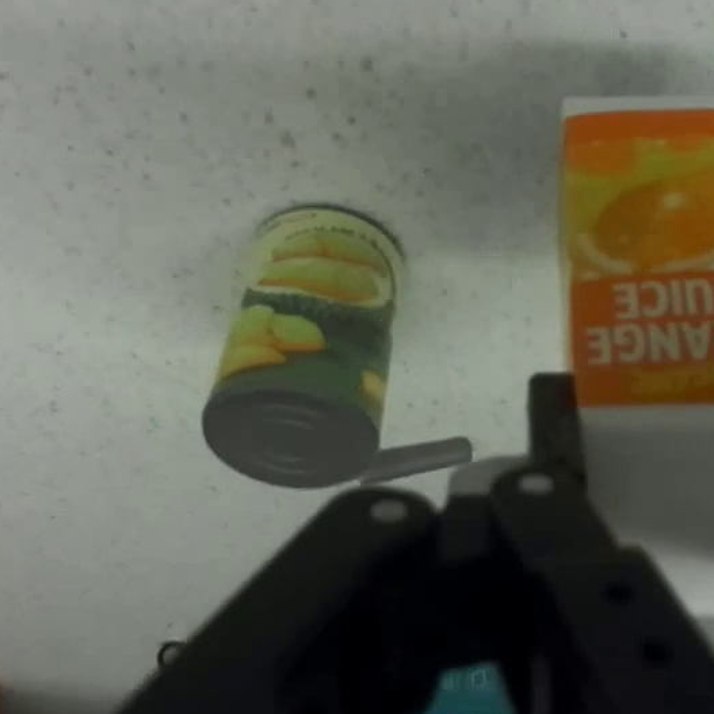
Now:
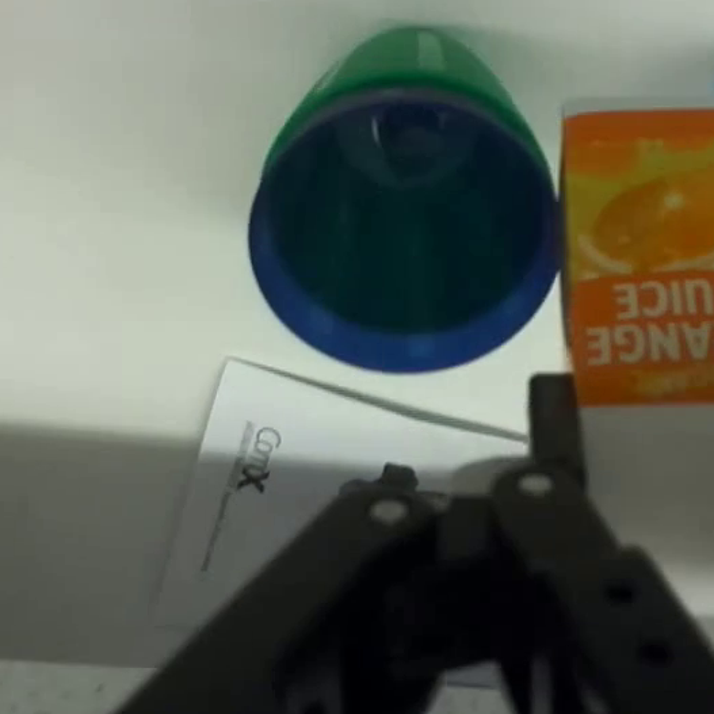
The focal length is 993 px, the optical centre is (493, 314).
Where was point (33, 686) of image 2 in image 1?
out of view
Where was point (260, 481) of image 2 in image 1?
out of view
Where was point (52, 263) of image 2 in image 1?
out of view
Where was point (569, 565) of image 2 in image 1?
on the gripper
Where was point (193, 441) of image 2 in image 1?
out of view
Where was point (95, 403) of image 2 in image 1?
out of view
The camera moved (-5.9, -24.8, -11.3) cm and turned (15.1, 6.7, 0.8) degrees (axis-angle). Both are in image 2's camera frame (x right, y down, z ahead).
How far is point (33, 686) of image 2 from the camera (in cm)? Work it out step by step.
Match in image 1: out of view, so can't triangulate
Estimated depth ≈ 26.5 cm
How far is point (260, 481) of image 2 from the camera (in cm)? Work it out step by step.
Match in image 1: out of view, so can't triangulate
Estimated depth ≈ 40.6 cm
